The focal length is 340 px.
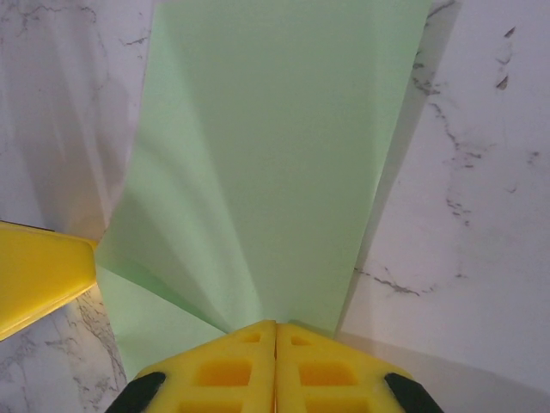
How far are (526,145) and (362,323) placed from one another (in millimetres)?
53

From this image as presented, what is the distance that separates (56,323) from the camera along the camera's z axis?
16.1 cm

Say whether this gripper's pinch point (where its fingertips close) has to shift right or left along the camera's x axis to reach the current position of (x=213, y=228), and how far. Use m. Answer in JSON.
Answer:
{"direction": "left", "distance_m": 0.021}

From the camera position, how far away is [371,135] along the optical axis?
0.084 meters

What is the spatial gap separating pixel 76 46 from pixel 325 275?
157mm

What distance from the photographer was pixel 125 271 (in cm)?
13.3

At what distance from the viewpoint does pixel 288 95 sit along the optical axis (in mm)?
97

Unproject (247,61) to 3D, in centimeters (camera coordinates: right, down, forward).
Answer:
(-0.8, -4.6, 10.4)

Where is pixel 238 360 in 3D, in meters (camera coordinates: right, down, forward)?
(-0.008, 0.031, 0.070)

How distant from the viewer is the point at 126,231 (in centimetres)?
13.3

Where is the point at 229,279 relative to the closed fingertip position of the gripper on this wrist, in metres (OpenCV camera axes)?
(-0.015, -0.014, 0.013)

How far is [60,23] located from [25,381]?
184 mm

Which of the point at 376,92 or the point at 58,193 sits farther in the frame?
the point at 58,193

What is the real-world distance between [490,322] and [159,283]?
0.102m

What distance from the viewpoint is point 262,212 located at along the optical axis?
0.101 meters

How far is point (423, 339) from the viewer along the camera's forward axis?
0.076 meters

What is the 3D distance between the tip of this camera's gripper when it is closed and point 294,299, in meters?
0.012

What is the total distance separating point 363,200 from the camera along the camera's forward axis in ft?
0.276

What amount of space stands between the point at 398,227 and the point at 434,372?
1.31 inches

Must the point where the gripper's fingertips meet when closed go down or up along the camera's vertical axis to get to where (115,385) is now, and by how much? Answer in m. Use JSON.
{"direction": "down", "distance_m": 0.035}

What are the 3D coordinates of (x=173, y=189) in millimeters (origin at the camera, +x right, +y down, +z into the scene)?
(-36, -7, 120)

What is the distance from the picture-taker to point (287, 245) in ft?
0.314

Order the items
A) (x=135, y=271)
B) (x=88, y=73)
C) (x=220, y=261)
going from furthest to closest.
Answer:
(x=88, y=73) > (x=135, y=271) > (x=220, y=261)

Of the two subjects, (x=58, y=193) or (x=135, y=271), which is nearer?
(x=135, y=271)

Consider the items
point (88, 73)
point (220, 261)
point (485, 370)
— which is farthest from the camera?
point (88, 73)

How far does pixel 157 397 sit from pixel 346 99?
78mm

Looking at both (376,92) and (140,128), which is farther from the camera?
(140,128)
